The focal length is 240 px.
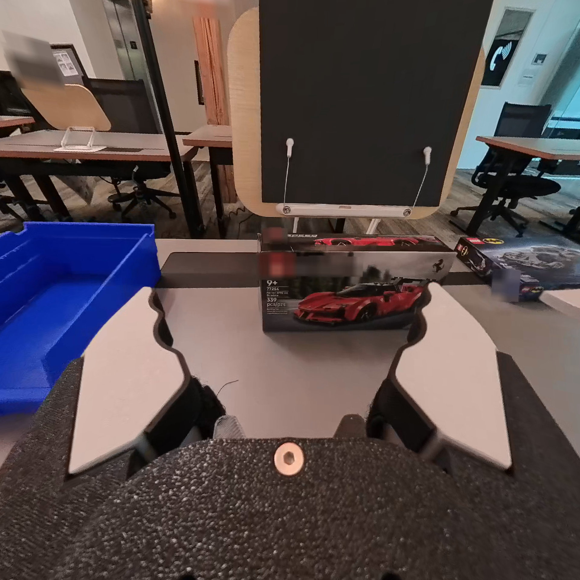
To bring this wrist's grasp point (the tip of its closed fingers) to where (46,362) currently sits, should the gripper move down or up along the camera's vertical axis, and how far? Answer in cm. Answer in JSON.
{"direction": "down", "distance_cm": 7.4}

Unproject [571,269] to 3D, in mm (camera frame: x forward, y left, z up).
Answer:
(489, -567, 41)

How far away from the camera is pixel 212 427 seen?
27.5 centimetres

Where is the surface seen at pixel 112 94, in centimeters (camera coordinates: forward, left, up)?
(204.5, 149.4, 164.4)

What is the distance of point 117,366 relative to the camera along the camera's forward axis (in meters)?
0.076

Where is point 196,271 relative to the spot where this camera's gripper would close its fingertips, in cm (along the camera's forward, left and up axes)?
(35.6, 19.2, 3.0)

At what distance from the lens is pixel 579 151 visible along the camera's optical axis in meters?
1.678

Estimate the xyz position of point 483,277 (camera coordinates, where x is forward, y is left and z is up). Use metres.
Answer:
(0.528, -0.419, 0.027)

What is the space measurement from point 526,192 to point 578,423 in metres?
2.653

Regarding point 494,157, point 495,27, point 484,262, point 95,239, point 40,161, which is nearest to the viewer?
point 95,239

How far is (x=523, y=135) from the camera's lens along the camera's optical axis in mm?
2240

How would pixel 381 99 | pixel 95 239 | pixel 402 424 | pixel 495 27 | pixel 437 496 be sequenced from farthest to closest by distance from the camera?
pixel 495 27
pixel 95 239
pixel 381 99
pixel 402 424
pixel 437 496

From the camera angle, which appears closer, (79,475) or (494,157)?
(79,475)

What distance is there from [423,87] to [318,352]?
391 mm

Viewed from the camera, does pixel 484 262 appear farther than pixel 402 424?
Yes

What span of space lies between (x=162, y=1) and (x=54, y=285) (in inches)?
207.08

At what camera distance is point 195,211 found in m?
1.939

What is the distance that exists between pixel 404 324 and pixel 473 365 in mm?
347

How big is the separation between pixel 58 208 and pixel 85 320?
2.324m

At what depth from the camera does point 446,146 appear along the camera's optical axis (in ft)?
1.182

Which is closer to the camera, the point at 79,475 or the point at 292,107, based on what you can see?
the point at 79,475

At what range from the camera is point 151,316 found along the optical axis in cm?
9.5

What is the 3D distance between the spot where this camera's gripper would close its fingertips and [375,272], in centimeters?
22.0

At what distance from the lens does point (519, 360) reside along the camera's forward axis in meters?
0.366

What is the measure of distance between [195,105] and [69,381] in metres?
5.443

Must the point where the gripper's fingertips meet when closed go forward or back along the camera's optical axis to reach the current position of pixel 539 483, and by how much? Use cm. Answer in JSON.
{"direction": "back", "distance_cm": 9.6}

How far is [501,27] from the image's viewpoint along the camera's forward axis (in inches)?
133.10
